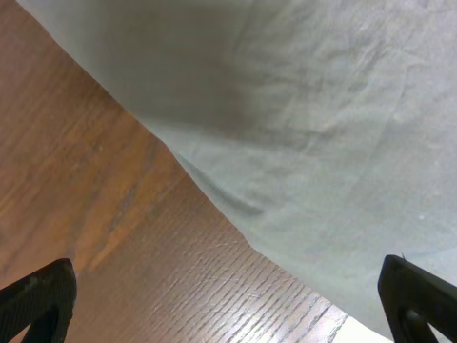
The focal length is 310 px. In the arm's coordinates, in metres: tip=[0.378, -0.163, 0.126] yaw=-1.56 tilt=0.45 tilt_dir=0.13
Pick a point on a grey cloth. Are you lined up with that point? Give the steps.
Grey cloth: pixel (336, 110)
Where the gripper would land: (234, 227)
Error right in the picture ≈ 0.061 m
Error up in the picture ≈ 0.072 m
Picture right, in the arm's axes = (cos(yaw), sin(yaw)) = (cos(-1.56), sin(-1.56)) = (0.011, -1.000)
Picture up, in the arm's axes = (-sin(yaw), cos(yaw)) = (1.000, 0.011)
Move = error right · picture right + error up · picture up = 0.061 · (0.011, -1.000) + 0.072 · (1.000, 0.011) = (0.073, -0.060) m
New position = tip + move = (0.378, -0.163) + (0.073, -0.060) = (0.451, -0.223) m
Distance to move = √(0.073² + (-0.060)²) = 0.094 m
Lined up (within 0.02 m)? 0.094 ≥ 0.02, so no
